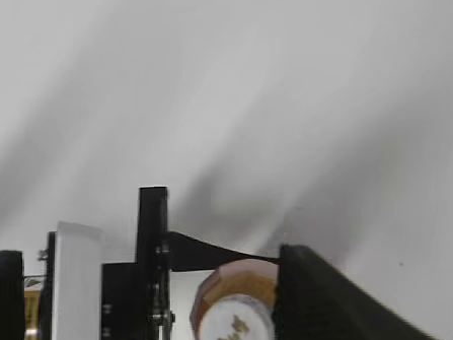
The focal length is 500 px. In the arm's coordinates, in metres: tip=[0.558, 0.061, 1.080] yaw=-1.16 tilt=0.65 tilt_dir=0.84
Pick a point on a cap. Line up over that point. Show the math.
Cap: at (236, 333)
Spot straight below the gripper: (230, 271)
Offset right in the picture ≈ 0.009 m
Offset up in the picture ≈ -0.022 m
Picture right, in the arm's axes = (cos(yaw), sin(yaw)) = (cos(-1.16), sin(-1.16)) = (0.399, -0.917)
Picture up, in the arm's axes = (-sin(yaw), cos(yaw)) = (0.917, 0.399)
Move = offset right × picture right + offset up × picture up = 0.009 × (0.399, -0.917) + (-0.022) × (0.917, 0.399) = (-0.017, -0.017) m
New position = tip + move = (0.558, 0.061) + (-0.017, -0.017) = (0.541, 0.044) m
Distance to move = √((-0.017)² + (-0.017)²) = 0.024 m
Lined up already (within 0.02 m)? 0.024 ≥ 0.02, so no
